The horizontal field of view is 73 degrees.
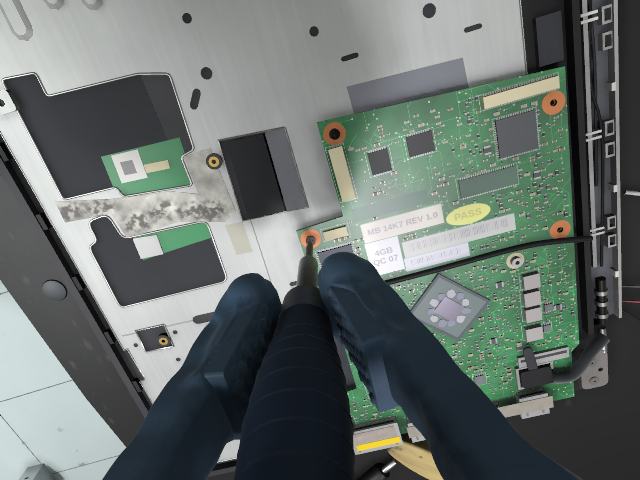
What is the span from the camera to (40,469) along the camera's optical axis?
4.176 ft

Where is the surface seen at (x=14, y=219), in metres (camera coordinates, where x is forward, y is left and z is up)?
(0.197, 0.140, 0.009)

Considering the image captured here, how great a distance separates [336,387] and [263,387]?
0.015 metres

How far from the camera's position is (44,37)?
6.19 inches

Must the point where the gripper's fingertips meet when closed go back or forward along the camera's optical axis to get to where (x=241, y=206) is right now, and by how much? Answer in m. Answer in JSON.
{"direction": "forward", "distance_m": 0.050}

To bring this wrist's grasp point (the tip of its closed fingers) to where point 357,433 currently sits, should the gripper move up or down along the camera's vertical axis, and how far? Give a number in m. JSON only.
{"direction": "down", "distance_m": 0.081}

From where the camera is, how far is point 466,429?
0.069m

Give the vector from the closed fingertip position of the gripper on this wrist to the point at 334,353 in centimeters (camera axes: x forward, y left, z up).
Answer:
(-3.2, -0.8, -0.7)

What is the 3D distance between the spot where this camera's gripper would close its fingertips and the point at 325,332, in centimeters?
2.6

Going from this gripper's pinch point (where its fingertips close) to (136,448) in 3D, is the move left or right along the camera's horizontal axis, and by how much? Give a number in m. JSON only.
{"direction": "left", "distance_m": 0.031}

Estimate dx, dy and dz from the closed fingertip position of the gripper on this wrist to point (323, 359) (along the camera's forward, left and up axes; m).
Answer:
(-0.039, -0.006, -0.007)

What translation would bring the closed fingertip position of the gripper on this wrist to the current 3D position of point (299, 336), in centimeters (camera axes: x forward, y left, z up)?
(-3.2, 0.0, -0.3)

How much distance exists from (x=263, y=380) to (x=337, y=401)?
17mm

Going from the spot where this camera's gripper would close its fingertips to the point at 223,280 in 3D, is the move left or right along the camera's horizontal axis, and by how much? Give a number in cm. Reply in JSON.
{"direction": "left", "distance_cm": 4.0}

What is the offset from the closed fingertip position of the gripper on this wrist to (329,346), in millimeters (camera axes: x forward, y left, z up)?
(-31, -7, -6)

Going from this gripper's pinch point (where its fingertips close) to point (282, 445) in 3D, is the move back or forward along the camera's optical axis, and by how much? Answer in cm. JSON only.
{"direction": "back", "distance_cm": 6.2}

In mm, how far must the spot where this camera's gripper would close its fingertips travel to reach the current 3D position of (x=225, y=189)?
71

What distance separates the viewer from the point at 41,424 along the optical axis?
1231mm

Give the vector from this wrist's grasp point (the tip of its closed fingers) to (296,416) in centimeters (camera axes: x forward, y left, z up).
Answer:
(-5.6, -0.1, -1.2)

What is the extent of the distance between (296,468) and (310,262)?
0.297ft
